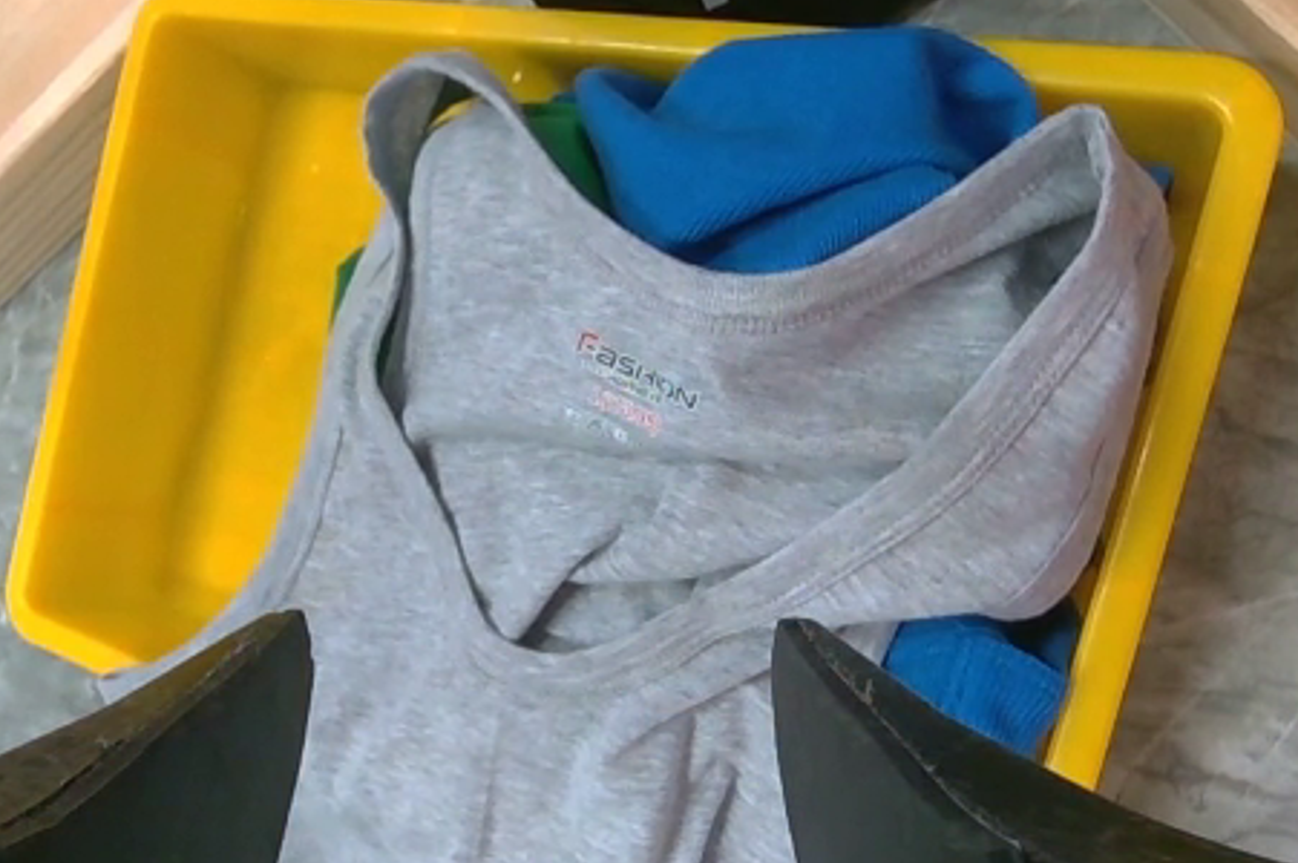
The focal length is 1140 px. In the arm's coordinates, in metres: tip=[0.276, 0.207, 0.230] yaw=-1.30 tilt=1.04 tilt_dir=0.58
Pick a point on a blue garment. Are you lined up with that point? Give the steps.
Blue garment: pixel (787, 148)
Spot straight below the gripper: (900, 616)
Error right in the image ≈ -0.001 m
Error up in the image ≈ 0.108 m
Image right, in the arm's axes = (cos(yaw), sin(yaw)) = (cos(-1.30), sin(-1.30)) = (0.267, -0.964)
Image up, in the arm's axes = (-sin(yaw), cos(yaw)) = (0.964, 0.267)
Move = error right × image right + error up × image up = -0.001 × (0.267, -0.964) + 0.108 × (0.964, 0.267) = (0.104, 0.030) m
Target = tip + move = (0.276, 0.207) + (0.104, 0.030) = (0.380, 0.237) m
Length of the move = √(0.104² + 0.030²) = 0.108 m
Lined up (within 0.02 m)? 0.108 ≥ 0.02, so no
